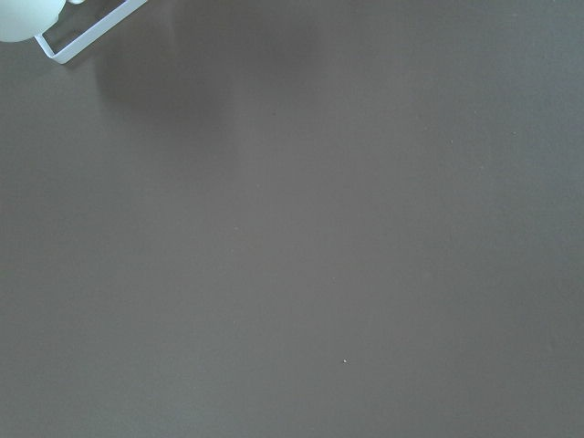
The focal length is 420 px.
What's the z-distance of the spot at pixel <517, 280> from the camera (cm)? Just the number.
32.7

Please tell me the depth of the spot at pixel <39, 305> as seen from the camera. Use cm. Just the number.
35.3

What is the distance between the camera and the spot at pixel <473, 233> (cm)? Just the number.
32.9

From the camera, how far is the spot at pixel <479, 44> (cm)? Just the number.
32.6

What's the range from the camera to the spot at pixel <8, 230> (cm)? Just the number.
35.5

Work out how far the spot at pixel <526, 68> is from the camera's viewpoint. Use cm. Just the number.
32.4

